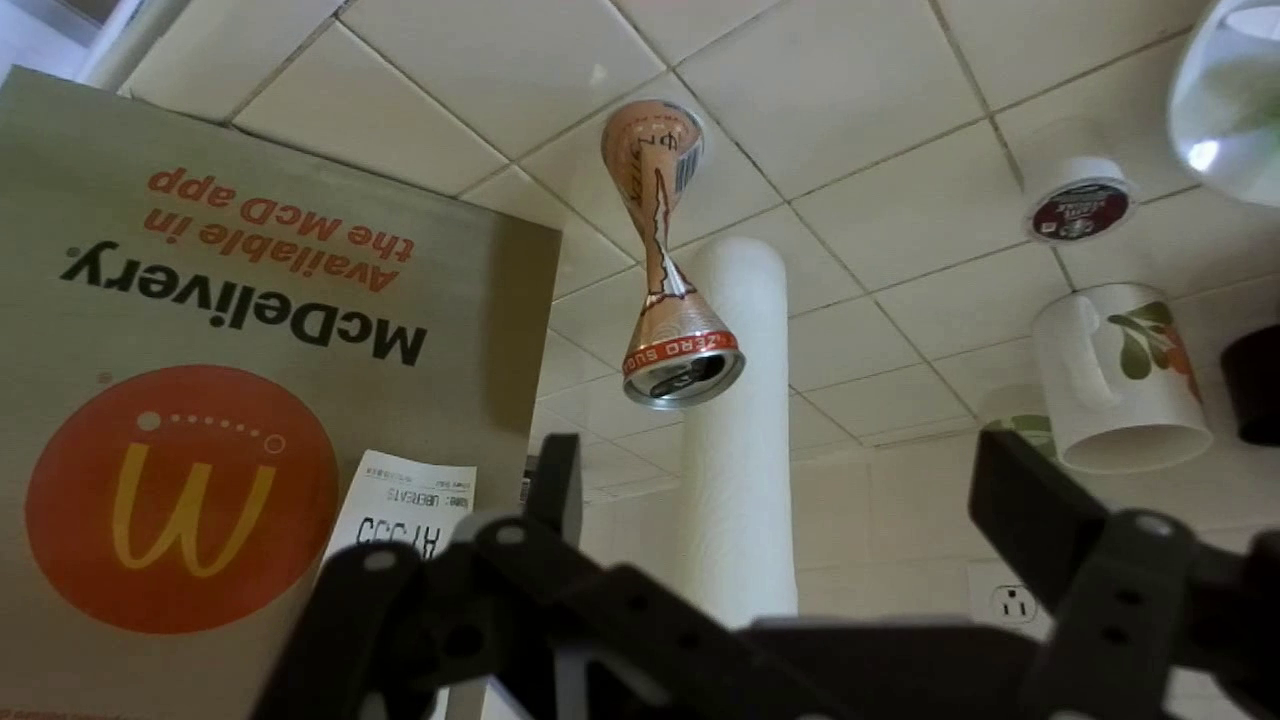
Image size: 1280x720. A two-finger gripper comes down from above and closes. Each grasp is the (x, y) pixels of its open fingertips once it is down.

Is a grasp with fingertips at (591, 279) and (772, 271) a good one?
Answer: No

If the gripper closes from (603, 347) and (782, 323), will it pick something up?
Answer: Yes

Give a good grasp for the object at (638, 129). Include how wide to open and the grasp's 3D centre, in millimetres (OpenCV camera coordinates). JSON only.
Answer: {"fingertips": [[617, 343], [701, 283]], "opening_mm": 64, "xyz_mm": [5, -21, 325]}

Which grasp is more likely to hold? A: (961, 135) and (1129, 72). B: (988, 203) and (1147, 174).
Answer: B

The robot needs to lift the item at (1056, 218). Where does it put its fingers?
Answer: [[992, 192], [1148, 141]]

